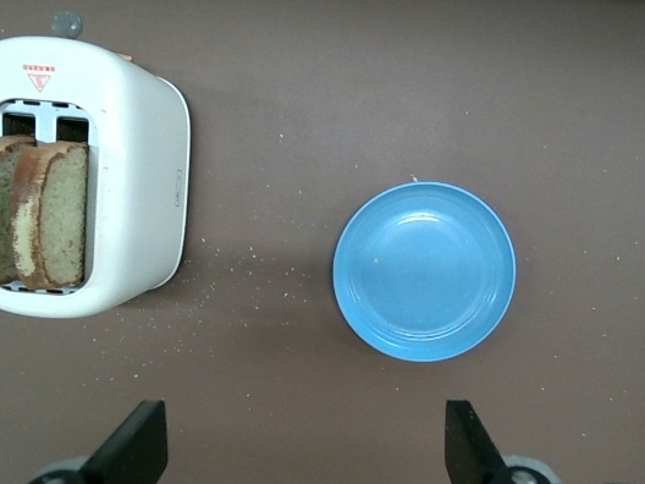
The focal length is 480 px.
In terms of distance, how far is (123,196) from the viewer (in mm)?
376

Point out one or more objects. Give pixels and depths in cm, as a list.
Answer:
- bread [17, 226]: 30.9 cm
- toaster [127, 166]: 37.6 cm
- blue plate [425, 270]: 52.9 cm

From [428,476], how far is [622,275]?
328 millimetres

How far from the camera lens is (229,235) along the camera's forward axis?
0.537 metres

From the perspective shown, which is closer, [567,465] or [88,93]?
[88,93]

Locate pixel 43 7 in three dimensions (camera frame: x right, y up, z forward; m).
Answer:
(-0.301, 0.253, 0.510)

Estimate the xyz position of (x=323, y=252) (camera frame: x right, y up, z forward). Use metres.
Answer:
(0.001, -0.011, 0.537)

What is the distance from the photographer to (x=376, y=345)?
0.525 meters

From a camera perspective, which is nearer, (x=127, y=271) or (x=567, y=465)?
(x=127, y=271)

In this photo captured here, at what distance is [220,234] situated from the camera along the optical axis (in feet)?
1.760

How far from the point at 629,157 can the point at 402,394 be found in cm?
37.4

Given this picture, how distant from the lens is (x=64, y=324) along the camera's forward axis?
0.553 meters

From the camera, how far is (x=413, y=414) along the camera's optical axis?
558 millimetres

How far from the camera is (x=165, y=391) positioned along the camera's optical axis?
1.840 feet

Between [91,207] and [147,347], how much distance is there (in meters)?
0.233

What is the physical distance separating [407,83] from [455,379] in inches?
13.48

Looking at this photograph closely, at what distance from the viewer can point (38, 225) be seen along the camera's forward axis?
1.024ft

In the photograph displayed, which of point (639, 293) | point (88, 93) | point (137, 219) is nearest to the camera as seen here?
point (88, 93)
